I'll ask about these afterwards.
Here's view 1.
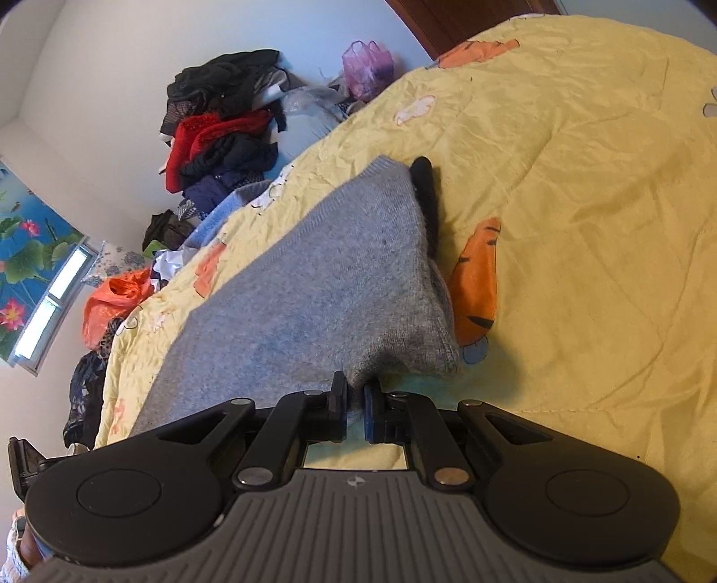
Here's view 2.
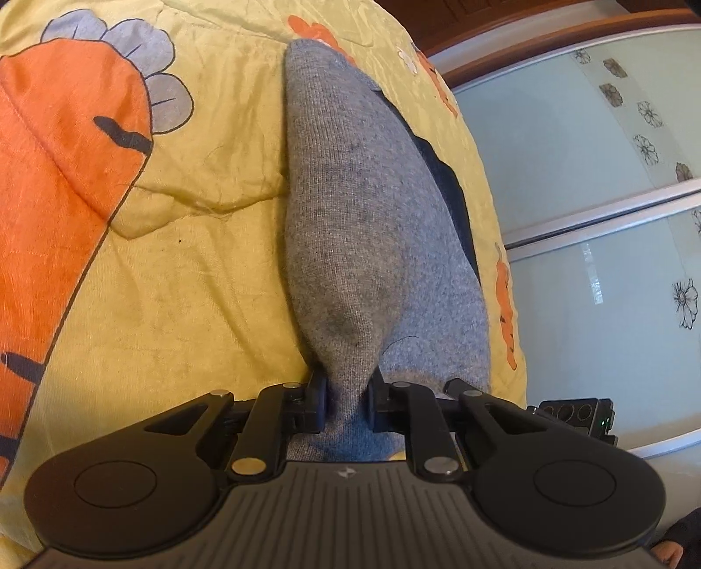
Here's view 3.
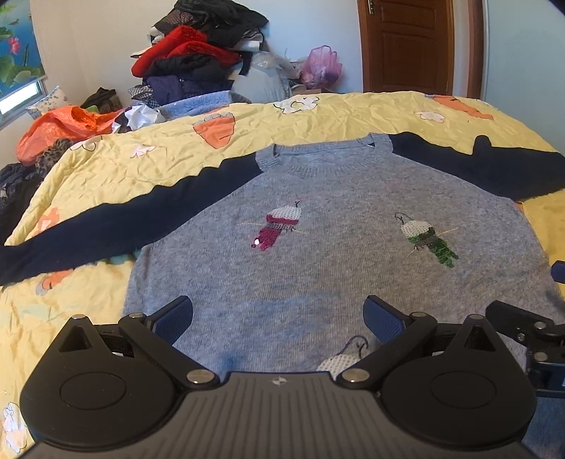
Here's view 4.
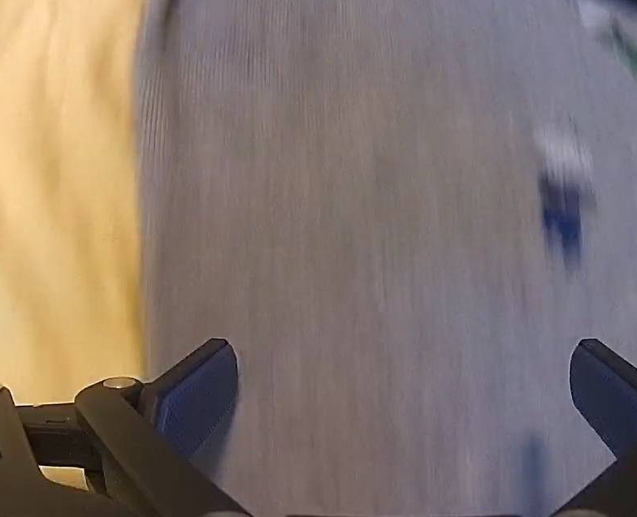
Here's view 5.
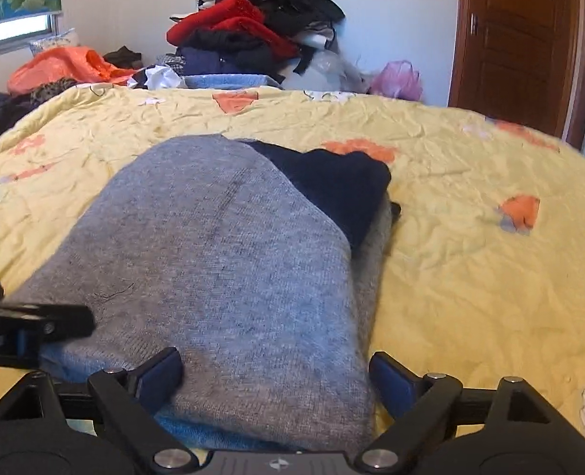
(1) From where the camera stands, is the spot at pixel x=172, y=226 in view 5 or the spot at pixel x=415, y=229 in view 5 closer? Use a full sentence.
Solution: Of the spot at pixel x=172, y=226 in view 5 and the spot at pixel x=415, y=229 in view 5, the lower depth value goes to the spot at pixel x=172, y=226 in view 5.
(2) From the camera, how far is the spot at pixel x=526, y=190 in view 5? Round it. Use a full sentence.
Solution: The z-distance from the camera to the spot at pixel x=526, y=190 in view 5 is 13 inches.
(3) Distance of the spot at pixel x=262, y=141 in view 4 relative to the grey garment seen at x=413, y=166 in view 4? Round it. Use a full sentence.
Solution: The 3D distance between the grey garment seen at x=413, y=166 in view 4 and the spot at pixel x=262, y=141 in view 4 comes to 2 inches.
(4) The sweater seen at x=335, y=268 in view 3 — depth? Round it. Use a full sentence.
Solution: The estimated depth of the sweater seen at x=335, y=268 in view 3 from the camera is 9 inches.
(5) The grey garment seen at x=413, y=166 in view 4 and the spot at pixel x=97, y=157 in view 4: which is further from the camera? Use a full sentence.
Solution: Between the grey garment seen at x=413, y=166 in view 4 and the spot at pixel x=97, y=157 in view 4, the object deeper in the scene is the grey garment seen at x=413, y=166 in view 4.
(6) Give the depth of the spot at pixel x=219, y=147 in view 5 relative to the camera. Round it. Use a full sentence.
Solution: The spot at pixel x=219, y=147 in view 5 is at a depth of 11 inches.
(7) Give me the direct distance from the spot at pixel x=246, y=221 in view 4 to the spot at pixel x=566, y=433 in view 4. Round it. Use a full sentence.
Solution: The distance from the spot at pixel x=246, y=221 in view 4 to the spot at pixel x=566, y=433 in view 4 is 5 inches.
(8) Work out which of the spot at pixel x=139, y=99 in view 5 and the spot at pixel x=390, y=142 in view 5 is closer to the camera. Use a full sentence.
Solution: Looking at the spot at pixel x=139, y=99 in view 5 and the spot at pixel x=390, y=142 in view 5, what sits nearer the lens is the spot at pixel x=390, y=142 in view 5.
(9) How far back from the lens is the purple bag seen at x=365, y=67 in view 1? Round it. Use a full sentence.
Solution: The purple bag seen at x=365, y=67 in view 1 has a depth from the camera of 59 inches.
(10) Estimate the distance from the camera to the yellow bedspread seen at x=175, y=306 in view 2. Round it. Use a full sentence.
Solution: The yellow bedspread seen at x=175, y=306 in view 2 has a depth from the camera of 4 inches.
